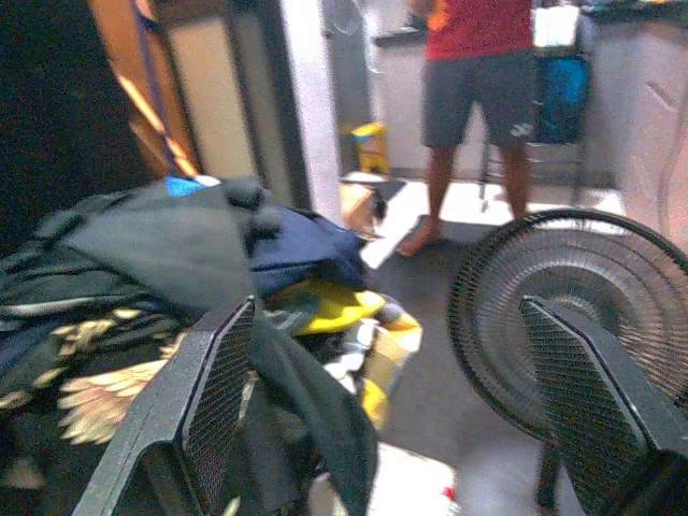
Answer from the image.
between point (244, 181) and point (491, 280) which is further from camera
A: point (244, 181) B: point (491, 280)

B

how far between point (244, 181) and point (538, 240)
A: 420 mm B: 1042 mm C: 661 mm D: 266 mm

A

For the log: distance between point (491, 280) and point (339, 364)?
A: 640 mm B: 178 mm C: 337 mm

C

